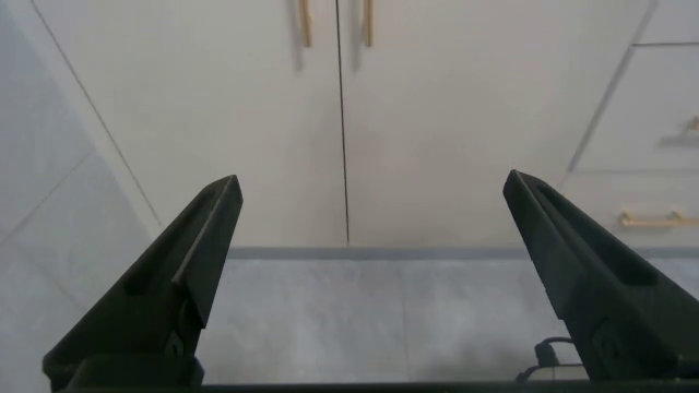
| depth reading for point x=429, y=68 (m) | 0.491 |
| depth reading for the double cabinet doors near x=344, y=109 (m) | 0.539 |
| depth reading for point x=525, y=60 (m) | 0.481 |
| depth reading for point x=662, y=109 (m) | 0.525 |
| depth reading for point x=557, y=325 (m) | 0.733 |
| depth reading for point x=484, y=368 (m) | 0.678 |
| camera range to point x=327, y=193 (m) | 0.660 |
